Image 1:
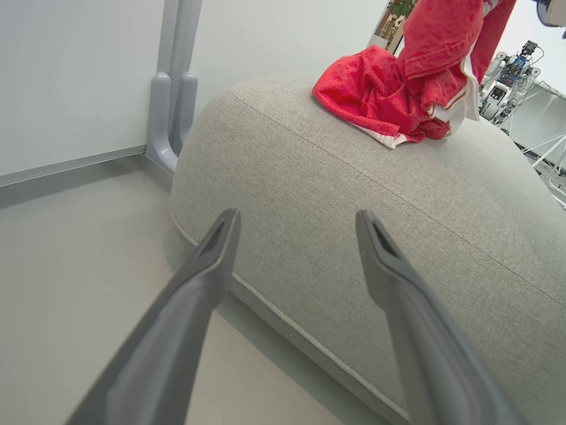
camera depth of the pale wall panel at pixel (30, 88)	15 inches
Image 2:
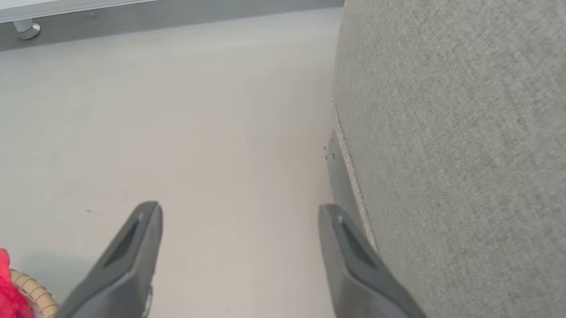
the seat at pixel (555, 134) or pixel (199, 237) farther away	pixel (199, 237)
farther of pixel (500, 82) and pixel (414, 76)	pixel (414, 76)
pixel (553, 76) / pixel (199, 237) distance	13 inches
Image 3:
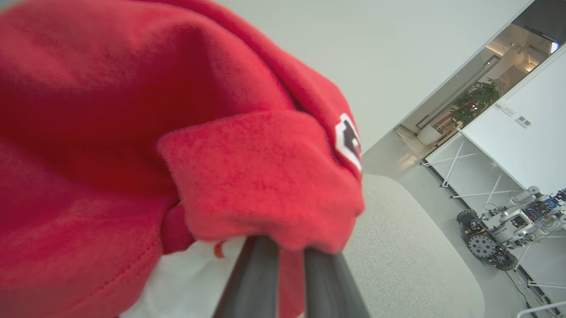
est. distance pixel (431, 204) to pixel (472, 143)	55 inches
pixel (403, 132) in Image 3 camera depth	160 inches
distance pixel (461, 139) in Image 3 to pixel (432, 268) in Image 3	141 inches
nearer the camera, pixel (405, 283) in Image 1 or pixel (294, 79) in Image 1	pixel (405, 283) in Image 1
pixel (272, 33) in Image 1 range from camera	29 inches
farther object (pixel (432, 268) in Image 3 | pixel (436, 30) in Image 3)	pixel (436, 30) in Image 3
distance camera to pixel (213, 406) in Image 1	15 inches
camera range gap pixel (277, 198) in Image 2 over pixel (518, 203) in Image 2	12 inches
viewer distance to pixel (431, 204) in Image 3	96 inches
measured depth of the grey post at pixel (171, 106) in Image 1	24 inches
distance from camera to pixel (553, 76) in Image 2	5 inches
